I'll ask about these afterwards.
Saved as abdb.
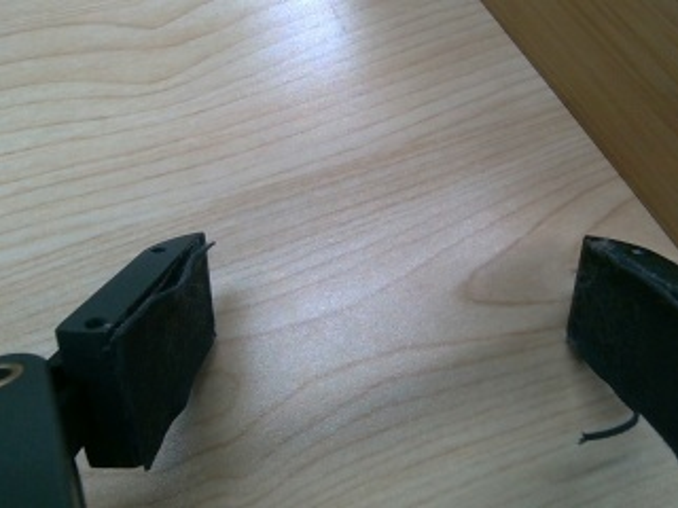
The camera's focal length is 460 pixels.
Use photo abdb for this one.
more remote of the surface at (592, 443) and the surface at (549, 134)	the surface at (549, 134)
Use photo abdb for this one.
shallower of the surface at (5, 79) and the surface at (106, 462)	the surface at (106, 462)
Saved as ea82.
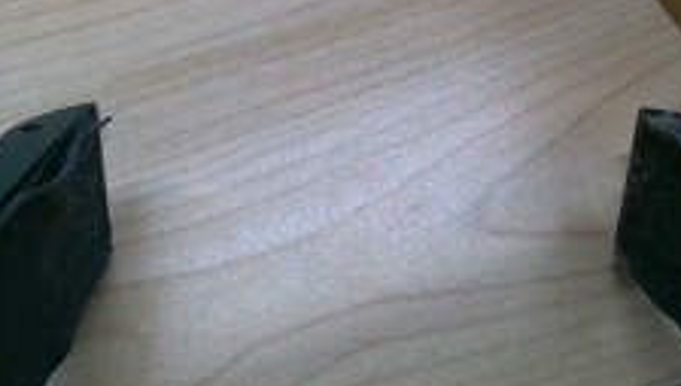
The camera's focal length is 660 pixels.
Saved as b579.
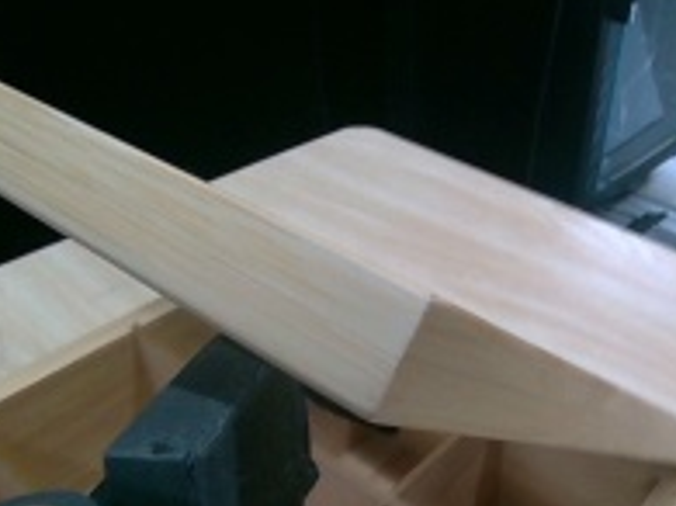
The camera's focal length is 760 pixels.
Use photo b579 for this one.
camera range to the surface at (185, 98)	112.1 centimeters
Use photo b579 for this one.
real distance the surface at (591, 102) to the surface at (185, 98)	80.5 centimeters
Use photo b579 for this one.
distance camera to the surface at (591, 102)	148.3 centimeters
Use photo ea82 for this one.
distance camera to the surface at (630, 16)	12.7 centimeters
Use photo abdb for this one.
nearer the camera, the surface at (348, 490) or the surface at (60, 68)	the surface at (348, 490)
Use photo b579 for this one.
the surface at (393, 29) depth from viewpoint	134.7 centimeters
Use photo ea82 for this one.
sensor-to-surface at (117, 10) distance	11.8 centimeters
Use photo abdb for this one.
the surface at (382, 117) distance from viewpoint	13.1 centimeters
